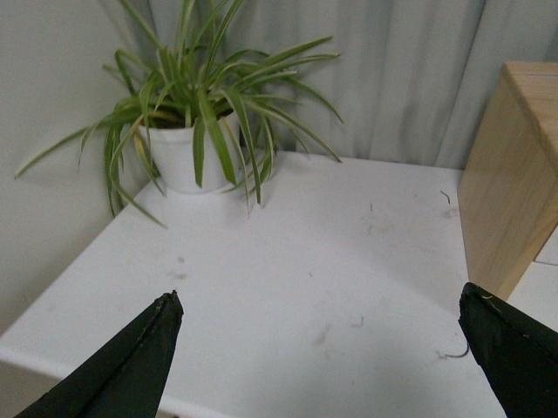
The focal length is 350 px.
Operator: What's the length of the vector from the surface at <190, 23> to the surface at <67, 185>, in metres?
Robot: They're about 0.294 m apart.
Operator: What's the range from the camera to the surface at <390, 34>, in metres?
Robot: Depth: 0.490 m.
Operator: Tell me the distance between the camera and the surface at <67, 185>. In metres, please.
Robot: Approximately 0.473 m.
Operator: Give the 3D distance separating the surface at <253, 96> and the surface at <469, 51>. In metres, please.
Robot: Roughly 0.309 m in a straight line.
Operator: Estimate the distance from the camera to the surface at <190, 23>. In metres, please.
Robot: 0.514 m or so.
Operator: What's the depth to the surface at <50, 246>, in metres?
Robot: It's 0.465 m away.
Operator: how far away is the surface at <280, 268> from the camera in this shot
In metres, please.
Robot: Looks like 0.453 m.
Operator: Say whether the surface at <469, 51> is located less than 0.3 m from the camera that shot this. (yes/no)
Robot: no
